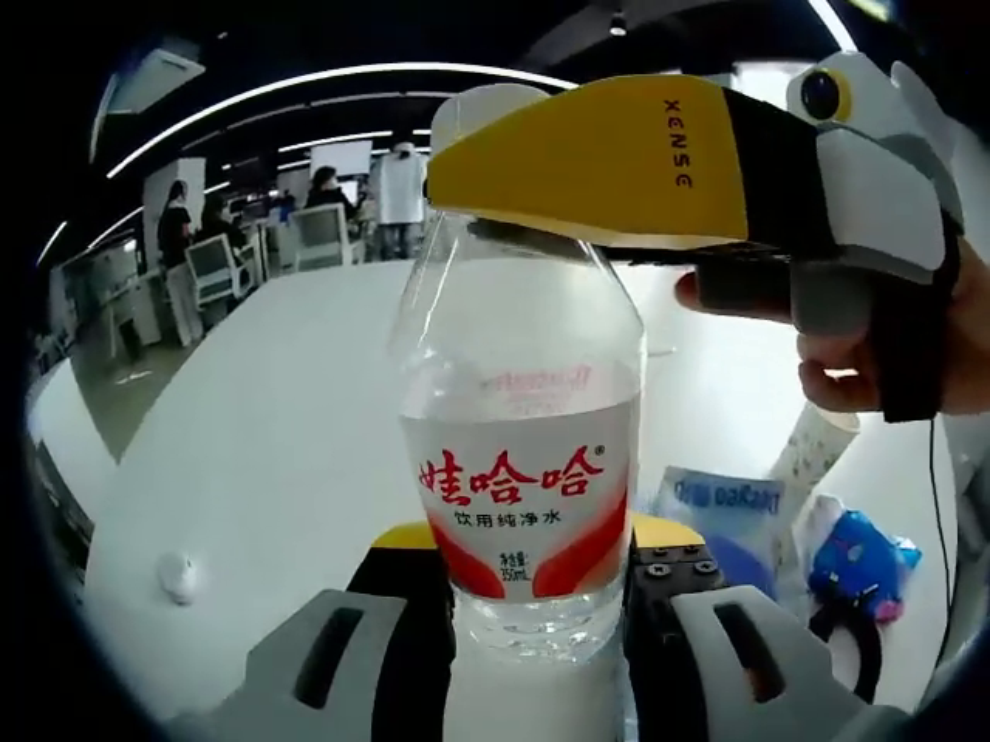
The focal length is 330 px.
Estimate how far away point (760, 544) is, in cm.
16.3
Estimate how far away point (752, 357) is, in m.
0.462
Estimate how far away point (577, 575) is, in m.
0.072
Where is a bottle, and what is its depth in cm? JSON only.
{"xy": [517, 348], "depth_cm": 5.8}
